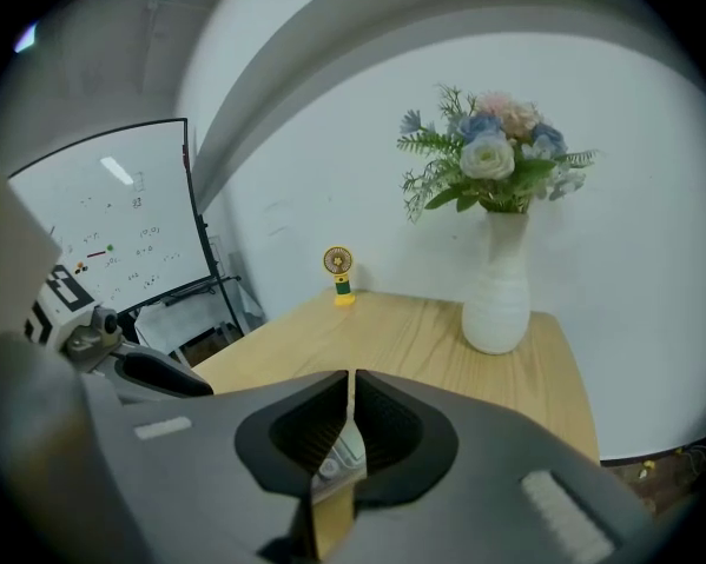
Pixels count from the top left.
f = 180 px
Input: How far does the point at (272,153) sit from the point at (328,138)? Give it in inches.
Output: roughly 11.0 inches
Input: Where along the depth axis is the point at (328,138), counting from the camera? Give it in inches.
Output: roughly 16.0 inches
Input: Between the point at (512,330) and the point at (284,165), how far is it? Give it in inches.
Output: roughly 28.9 inches
